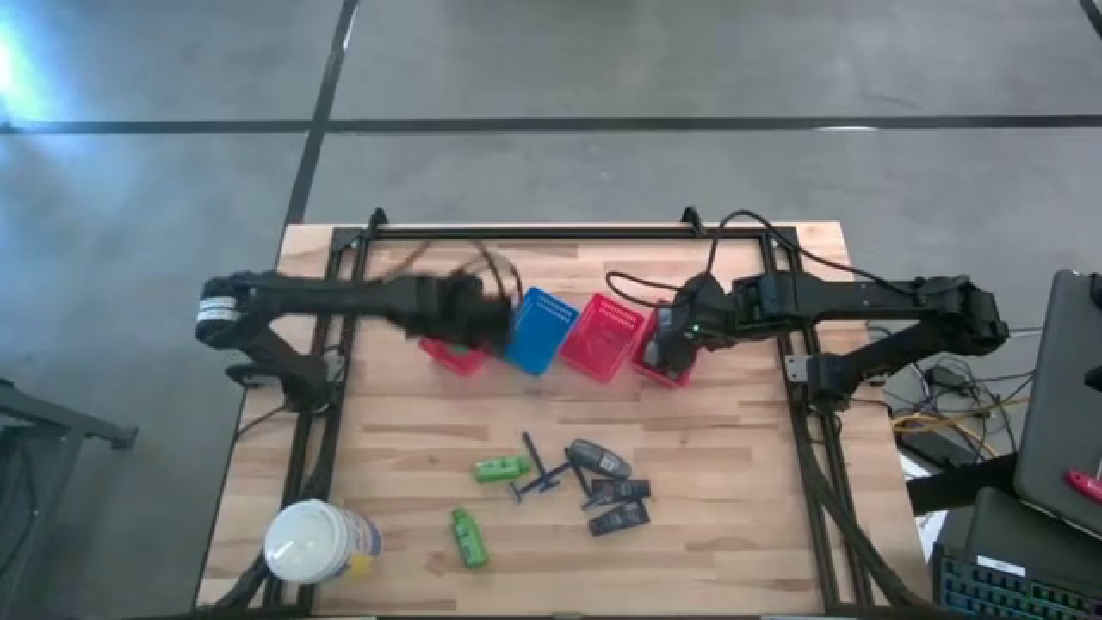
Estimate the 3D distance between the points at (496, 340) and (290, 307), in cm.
31.7
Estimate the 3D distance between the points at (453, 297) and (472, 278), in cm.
11.4
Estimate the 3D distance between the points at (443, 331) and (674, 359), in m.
0.341
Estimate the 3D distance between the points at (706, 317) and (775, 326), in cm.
8.4
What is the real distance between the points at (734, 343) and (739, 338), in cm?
3.9
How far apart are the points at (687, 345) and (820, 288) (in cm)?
21.2
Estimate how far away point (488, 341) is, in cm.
88.0
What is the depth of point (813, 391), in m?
0.905
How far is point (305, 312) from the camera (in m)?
0.688
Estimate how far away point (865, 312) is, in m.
0.662
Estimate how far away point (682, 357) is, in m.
0.821
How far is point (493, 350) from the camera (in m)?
0.879
